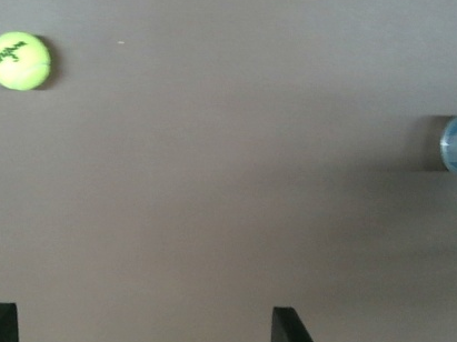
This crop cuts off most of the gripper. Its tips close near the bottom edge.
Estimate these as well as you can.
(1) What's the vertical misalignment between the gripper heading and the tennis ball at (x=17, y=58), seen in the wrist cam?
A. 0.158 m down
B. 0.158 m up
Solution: B
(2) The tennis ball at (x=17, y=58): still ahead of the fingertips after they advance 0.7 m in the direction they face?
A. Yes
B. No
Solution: B
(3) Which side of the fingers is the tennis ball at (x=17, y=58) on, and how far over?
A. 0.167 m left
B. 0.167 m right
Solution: A
